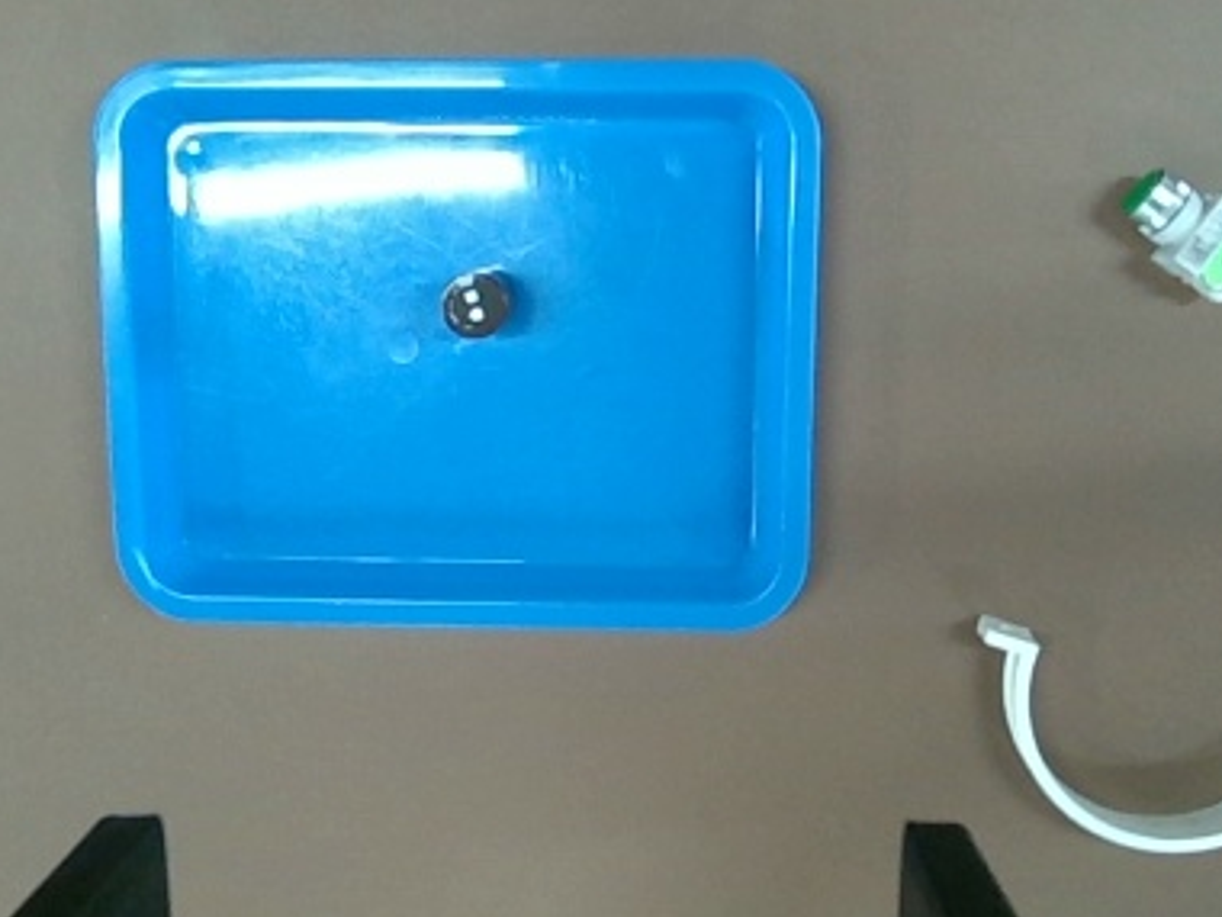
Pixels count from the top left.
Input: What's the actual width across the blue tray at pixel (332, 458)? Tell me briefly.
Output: 330mm
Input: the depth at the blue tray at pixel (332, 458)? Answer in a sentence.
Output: The blue tray at pixel (332, 458) sits about 617mm away.
